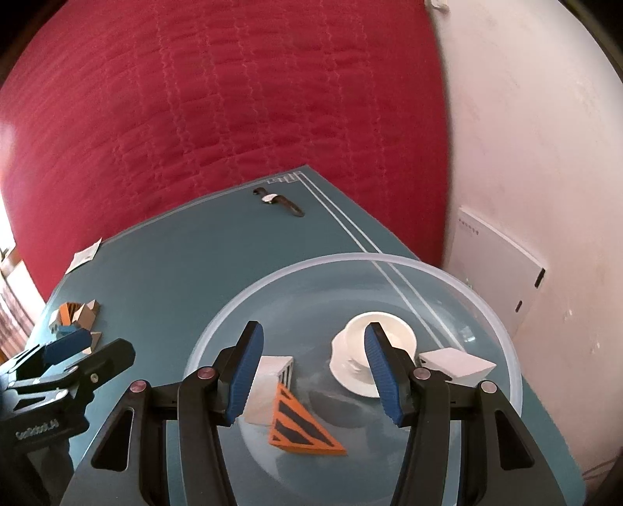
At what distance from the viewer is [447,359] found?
5.23 inches

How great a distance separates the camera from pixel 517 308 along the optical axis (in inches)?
21.89

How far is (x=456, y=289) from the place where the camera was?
0.166 m

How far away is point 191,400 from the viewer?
0.061 meters

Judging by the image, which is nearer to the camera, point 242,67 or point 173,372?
point 173,372

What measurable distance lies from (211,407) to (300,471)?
0.097 m

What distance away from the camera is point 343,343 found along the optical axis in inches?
5.93

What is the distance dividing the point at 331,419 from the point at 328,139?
0.604 m

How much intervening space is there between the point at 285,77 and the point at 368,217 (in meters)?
0.426

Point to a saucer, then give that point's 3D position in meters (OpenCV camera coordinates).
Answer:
(350,376), at (0.025, 0.073, 0.146)

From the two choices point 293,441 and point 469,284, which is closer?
point 293,441

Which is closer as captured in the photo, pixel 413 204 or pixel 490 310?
pixel 490 310

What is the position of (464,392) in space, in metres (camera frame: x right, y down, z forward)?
(0.056, 0.047, 0.067)

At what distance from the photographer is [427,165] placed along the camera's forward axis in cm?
66.9

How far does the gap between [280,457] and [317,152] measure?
62.0 centimetres

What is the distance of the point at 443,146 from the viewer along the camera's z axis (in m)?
0.644

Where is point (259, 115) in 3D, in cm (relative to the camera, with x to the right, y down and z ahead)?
(-12.9, -36.1, 49.1)

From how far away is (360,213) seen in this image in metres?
0.342

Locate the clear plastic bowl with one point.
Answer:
[502,339]
